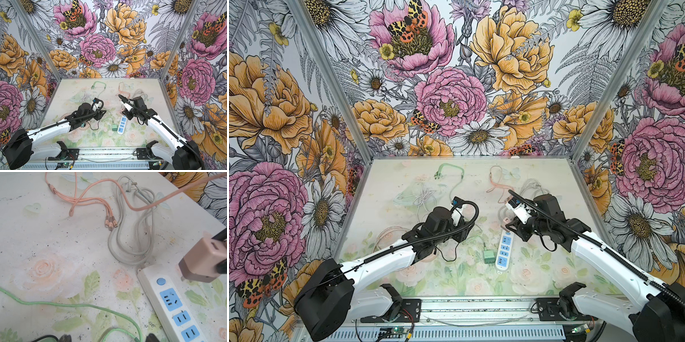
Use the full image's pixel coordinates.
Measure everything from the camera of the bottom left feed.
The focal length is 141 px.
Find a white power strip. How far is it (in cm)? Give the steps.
Position in the image: (179, 322)
Opposite edges: (166, 333), (193, 317)
Span in the image = √((193 - 166)² + (333 - 317)²) = 31 px
Real span ≈ 5.5 cm
Distance = focal length · real span / span in the image = 141 · 5.5 / 31 = 25.0 cm
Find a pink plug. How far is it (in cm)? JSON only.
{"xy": [201, 259], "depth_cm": 15.4}
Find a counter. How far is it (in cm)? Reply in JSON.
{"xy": [17, 246], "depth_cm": 27.0}
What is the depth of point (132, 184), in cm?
44.2
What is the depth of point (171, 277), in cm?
31.8
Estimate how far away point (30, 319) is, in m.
0.214
